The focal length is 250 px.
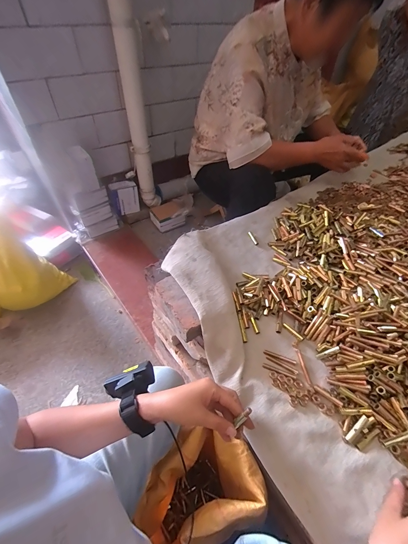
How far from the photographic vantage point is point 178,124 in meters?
1.27

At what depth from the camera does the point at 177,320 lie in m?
0.45

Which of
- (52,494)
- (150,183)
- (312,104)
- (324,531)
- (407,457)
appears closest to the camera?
(52,494)

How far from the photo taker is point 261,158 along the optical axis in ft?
2.49

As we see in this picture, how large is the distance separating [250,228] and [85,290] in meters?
0.90

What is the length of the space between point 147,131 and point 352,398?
132.3cm

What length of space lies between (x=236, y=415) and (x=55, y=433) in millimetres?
239

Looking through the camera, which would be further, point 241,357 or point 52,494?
point 241,357

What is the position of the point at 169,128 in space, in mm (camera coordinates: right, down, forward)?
(-171, -717, 1272)

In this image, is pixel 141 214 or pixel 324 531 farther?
pixel 141 214

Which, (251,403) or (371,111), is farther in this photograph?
(371,111)

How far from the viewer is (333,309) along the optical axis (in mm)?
477

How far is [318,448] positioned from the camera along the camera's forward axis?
0.36 metres

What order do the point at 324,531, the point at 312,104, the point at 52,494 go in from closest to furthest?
1. the point at 52,494
2. the point at 324,531
3. the point at 312,104

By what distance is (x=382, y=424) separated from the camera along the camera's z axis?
374 mm

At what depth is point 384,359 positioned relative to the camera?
16.10 inches

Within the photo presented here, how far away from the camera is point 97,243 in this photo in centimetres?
123.0

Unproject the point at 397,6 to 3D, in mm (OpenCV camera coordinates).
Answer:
(892, -1222, 1174)

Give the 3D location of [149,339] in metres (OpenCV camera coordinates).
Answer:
(-0.197, 0.243, 0.914)

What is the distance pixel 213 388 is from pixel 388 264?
46.4 centimetres

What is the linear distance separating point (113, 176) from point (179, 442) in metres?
1.13

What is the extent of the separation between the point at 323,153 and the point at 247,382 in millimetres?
722

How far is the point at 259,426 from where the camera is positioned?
0.38 m
